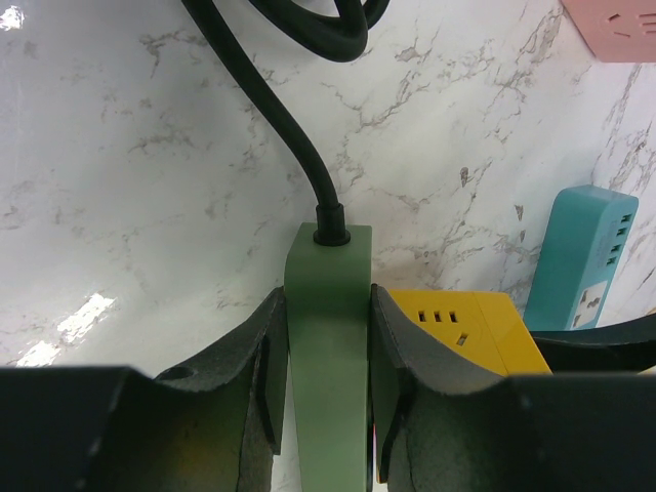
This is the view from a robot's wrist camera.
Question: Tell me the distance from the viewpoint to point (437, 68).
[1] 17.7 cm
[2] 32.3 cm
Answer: 1

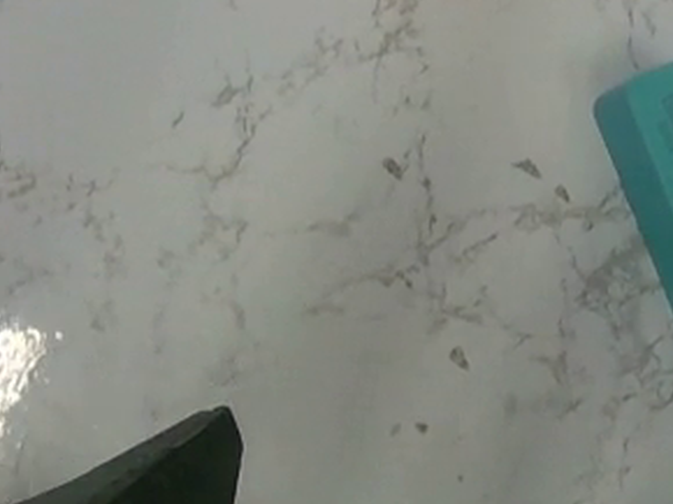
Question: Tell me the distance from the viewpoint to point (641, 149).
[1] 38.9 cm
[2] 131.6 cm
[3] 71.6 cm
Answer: 1

